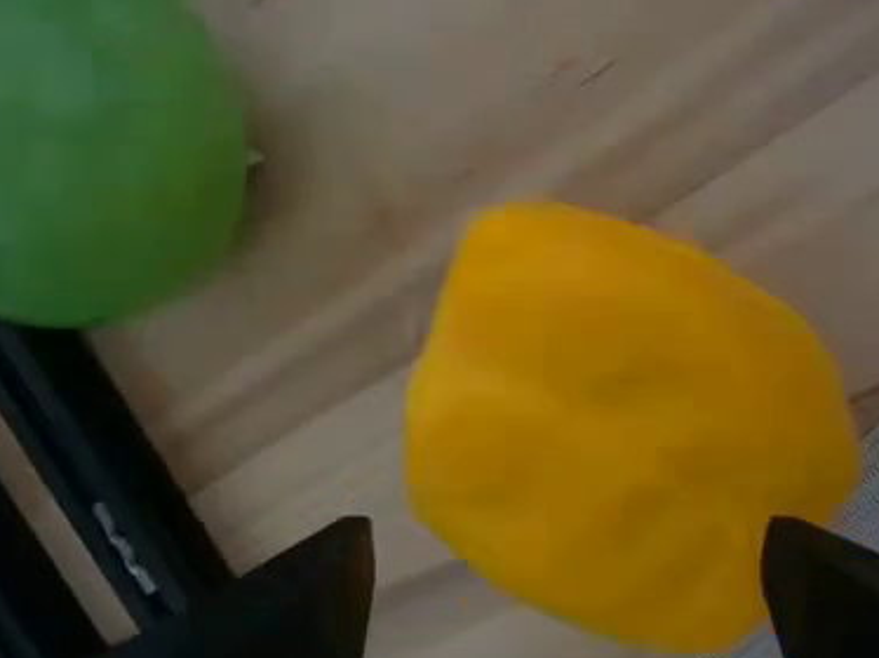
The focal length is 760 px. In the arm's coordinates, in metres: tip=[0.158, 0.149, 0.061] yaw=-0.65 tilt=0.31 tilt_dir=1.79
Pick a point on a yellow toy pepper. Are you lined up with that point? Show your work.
Yellow toy pepper: pixel (628, 417)
Spot straight below the gripper: (633, 450)
Offset right in the picture ≈ 0.004 m
Offset up in the picture ≈ 0.017 m
Picture right, in the arm's axes = (cos(yaw), sin(yaw)) = (cos(-0.65), sin(-0.65)) = (0.796, -0.605)
Picture up, in the arm's axes = (-sin(yaw), cos(yaw)) = (0.605, 0.796)
Move = offset right × picture right + offset up × picture up = 0.004 × (0.796, -0.605) + 0.017 × (0.605, 0.796) = (0.013, 0.011) m
New position = tip + move = (0.158, 0.149) + (0.013, 0.011) = (0.171, 0.160) m
Distance to move = √(0.013² + 0.011²) = 0.017 m
Lined up (within 0.02 m)? 0.017 < 0.02, so yes
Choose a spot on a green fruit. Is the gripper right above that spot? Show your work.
Green fruit: pixel (12, 125)
Spot straight below the gripper: (633, 450)
Offset right in the picture ≈ -0.110 m
Offset up in the picture ≈ 0.071 m
Picture right, in the arm's axes = (cos(yaw), sin(yaw)) = (cos(-0.65), sin(-0.65)) = (0.796, -0.605)
Picture up, in the arm's axes = (-sin(yaw), cos(yaw)) = (0.605, 0.796)
Move = offset right × picture right + offset up × picture up = -0.110 × (0.796, -0.605) + 0.071 × (0.605, 0.796) = (-0.045, 0.123) m
New position = tip + move = (0.158, 0.149) + (-0.045, 0.123) = (0.113, 0.272) m
Distance to move = √((-0.045)² + 0.123²) = 0.131 m
Lined up (within 0.02 m)? 0.131 ≥ 0.02, so no
